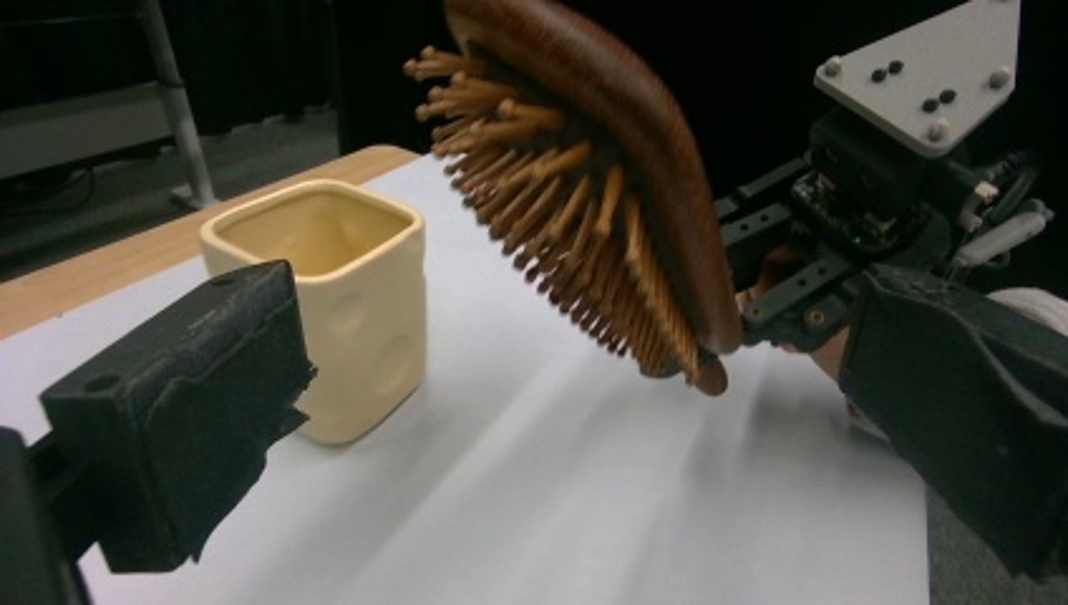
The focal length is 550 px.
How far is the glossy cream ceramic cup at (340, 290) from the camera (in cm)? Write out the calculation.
Real size ≈ 12.7 cm
Edges: (284, 190), (402, 398)
Size in the image = √((402 − 284)² + (398 − 190)²) = 239 px
Distance from the camera = focal length × real size ÷ size in the image = 550 × 12.7 ÷ 239 = 29.2 cm
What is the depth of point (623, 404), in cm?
33.1
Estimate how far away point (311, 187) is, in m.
0.29
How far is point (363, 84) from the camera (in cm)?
136.7
